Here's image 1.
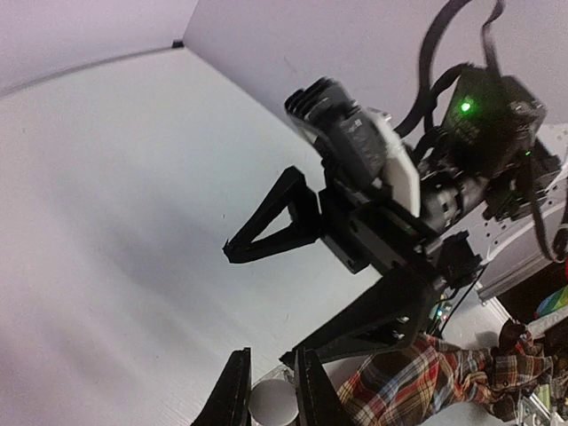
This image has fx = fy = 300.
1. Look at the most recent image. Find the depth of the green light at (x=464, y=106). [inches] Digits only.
6.0
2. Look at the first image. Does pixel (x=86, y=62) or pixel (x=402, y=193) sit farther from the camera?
pixel (x=86, y=62)
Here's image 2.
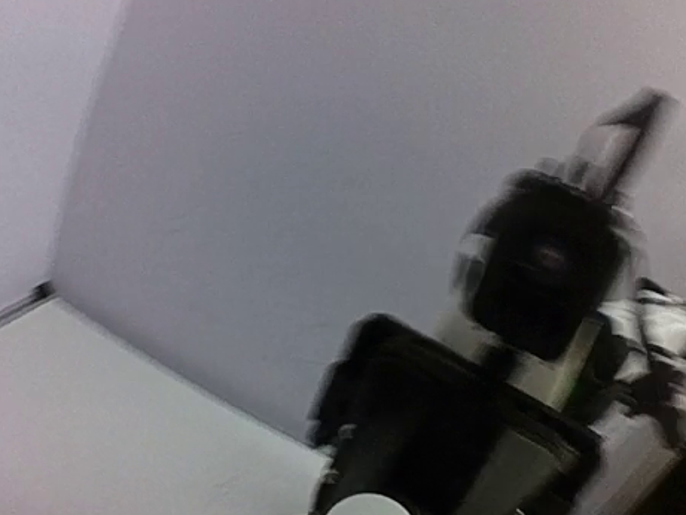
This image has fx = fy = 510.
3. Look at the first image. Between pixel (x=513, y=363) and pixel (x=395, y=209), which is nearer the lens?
pixel (x=395, y=209)
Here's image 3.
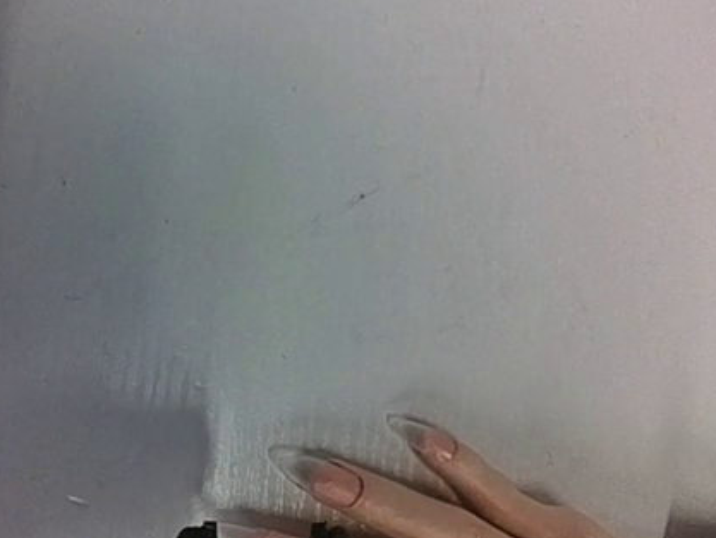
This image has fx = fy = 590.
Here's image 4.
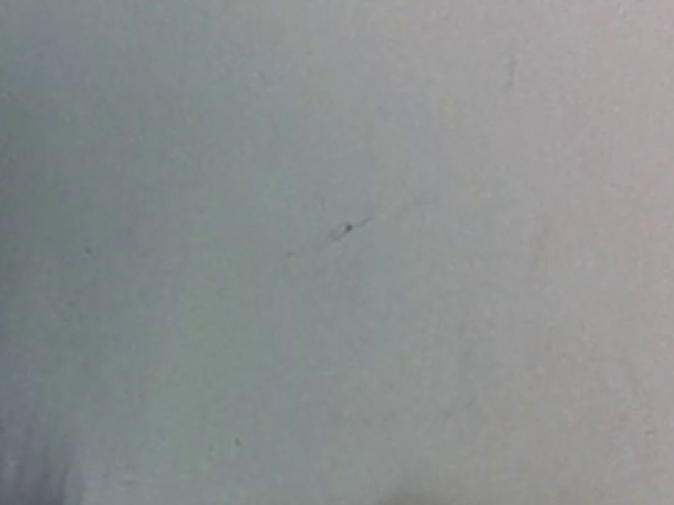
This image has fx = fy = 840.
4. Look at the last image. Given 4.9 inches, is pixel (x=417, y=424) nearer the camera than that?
nope
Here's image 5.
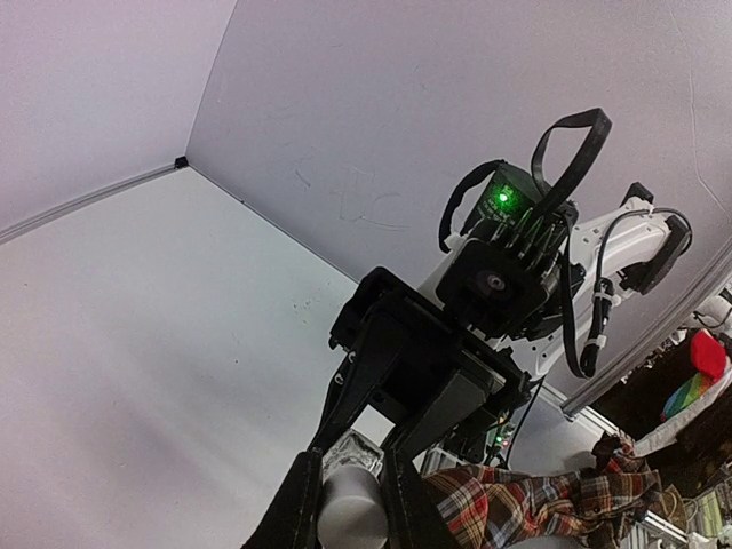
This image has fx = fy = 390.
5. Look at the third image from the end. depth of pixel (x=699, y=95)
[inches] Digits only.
11.1
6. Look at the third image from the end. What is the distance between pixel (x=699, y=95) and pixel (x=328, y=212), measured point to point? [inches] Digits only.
9.9
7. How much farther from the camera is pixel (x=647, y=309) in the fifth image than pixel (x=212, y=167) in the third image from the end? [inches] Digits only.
18.8
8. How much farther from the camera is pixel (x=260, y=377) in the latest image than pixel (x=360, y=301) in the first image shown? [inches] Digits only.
14.6
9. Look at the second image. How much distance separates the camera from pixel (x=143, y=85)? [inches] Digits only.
27.1
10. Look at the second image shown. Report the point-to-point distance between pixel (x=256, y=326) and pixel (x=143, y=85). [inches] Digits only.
15.7
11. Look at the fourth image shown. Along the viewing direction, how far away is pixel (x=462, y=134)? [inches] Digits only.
7.5
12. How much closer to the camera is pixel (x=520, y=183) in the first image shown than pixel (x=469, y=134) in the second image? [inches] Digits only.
17.1
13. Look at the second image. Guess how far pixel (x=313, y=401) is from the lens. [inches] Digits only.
29.7
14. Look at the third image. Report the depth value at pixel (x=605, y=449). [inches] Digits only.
8.3
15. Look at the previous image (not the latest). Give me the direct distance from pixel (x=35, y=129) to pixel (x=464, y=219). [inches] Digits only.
3.7
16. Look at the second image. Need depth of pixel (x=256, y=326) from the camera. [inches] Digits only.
29.3
